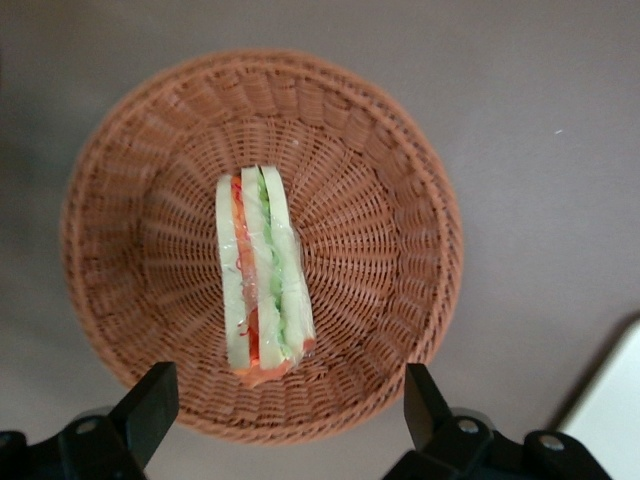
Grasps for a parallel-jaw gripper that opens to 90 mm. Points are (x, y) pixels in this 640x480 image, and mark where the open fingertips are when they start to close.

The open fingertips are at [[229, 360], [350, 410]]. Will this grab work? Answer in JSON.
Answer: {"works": false, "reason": "slips"}

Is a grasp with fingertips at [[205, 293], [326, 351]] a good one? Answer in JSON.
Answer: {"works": true}

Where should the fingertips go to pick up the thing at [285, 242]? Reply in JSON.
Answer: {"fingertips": [[213, 278], [317, 257]]}

